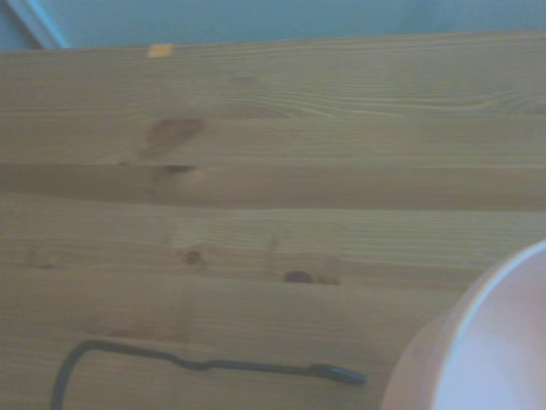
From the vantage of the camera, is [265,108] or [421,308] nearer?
[421,308]

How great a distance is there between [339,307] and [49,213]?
9.59 inches

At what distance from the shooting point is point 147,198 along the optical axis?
1.355ft

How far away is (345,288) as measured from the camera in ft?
1.149

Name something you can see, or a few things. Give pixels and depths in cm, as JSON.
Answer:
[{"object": "rack", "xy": [206, 365], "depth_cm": 34.2}]

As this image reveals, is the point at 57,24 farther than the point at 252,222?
Yes

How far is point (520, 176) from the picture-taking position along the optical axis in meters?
0.368

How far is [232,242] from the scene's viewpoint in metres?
0.382

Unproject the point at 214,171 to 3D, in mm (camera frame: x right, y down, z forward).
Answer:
(-45, -29, 414)

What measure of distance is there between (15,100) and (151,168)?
0.166 metres

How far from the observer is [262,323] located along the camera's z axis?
0.349m

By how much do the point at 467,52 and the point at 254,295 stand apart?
261mm

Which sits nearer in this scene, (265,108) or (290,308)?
(290,308)

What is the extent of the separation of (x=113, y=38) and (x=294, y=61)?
17.10 inches

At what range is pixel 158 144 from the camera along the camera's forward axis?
43.6 centimetres

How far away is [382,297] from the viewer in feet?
1.125

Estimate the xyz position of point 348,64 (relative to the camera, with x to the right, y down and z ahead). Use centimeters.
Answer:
(6.5, -12.0, 44.2)

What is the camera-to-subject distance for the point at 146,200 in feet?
1.352
